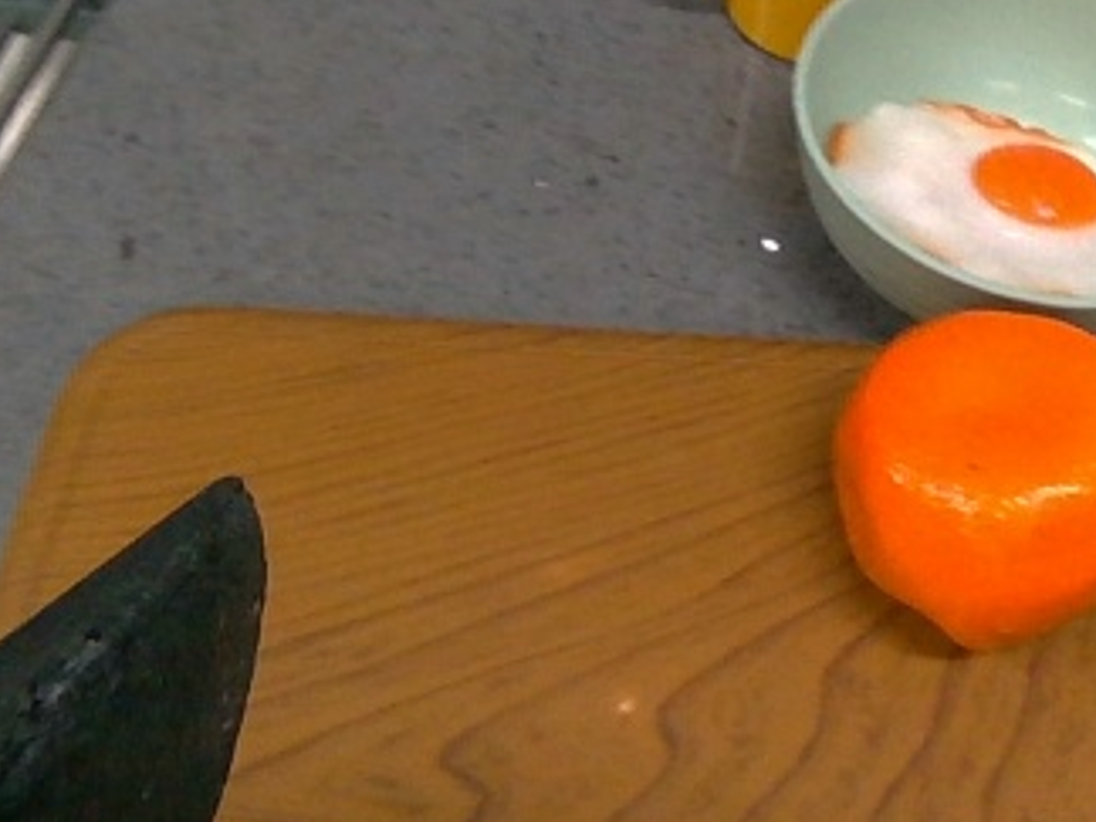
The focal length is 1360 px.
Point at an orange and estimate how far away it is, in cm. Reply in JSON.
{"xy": [999, 434], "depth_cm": 29.4}
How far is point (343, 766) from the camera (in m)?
0.292
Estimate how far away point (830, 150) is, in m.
0.395
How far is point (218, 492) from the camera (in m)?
0.097
